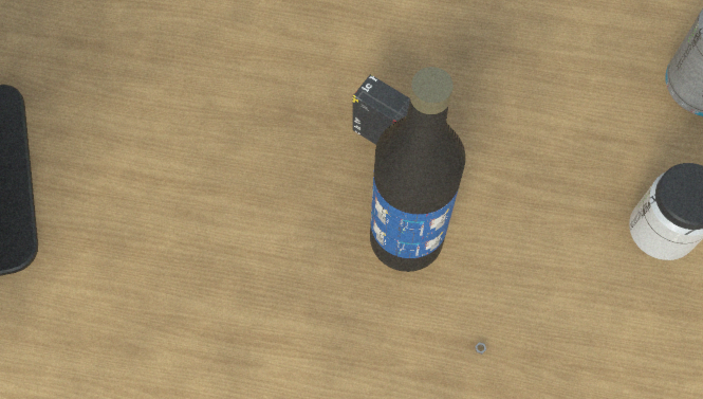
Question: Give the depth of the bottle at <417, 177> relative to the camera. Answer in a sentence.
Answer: It's roughly 28.5in from the lens.

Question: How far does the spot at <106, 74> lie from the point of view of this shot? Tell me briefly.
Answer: Roughly 39.4in.

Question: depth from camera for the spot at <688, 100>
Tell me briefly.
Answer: Looks like 38.0in.

